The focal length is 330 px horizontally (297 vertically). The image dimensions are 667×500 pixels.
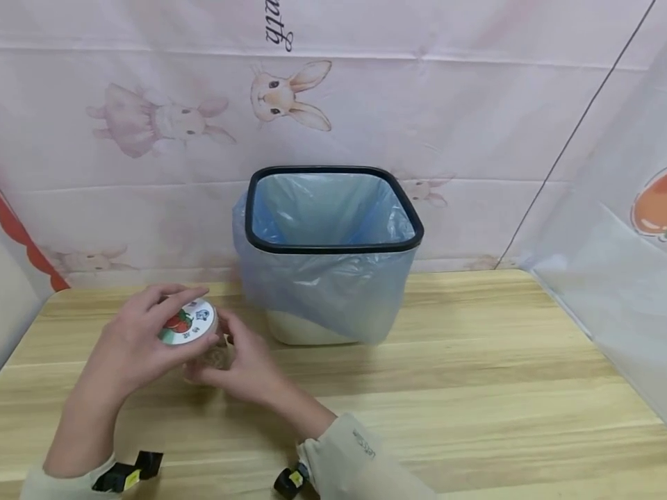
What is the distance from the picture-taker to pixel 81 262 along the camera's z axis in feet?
1.911

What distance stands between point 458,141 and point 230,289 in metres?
0.514

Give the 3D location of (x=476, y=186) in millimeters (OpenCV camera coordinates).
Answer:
(262, -129, 640)

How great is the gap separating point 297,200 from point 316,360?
0.289 metres

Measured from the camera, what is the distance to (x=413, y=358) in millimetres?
567

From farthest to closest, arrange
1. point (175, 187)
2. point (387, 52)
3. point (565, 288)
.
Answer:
point (565, 288), point (175, 187), point (387, 52)

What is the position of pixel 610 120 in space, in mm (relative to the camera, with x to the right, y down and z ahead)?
(438, -229, 572)

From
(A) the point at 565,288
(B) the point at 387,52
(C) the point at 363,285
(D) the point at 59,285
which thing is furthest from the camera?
(A) the point at 565,288

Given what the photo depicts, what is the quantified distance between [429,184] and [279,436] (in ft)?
1.684

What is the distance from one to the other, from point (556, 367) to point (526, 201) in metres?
0.328

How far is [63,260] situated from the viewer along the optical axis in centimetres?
57.5

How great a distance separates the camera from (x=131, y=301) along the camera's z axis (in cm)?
37.0

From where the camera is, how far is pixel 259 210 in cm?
47.3

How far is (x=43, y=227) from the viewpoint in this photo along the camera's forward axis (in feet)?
1.720

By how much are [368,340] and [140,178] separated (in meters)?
0.436

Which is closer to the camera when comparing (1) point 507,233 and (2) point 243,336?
(2) point 243,336

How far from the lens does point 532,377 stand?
1.862 ft

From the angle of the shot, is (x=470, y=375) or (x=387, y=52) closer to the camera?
(x=387, y=52)

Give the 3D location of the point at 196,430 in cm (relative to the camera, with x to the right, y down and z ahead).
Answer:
(-19.0, 27.8, 44.7)

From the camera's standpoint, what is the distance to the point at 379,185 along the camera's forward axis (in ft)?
1.811

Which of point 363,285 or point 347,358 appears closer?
point 363,285

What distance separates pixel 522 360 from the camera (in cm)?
59.5

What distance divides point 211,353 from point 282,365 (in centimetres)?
12.0
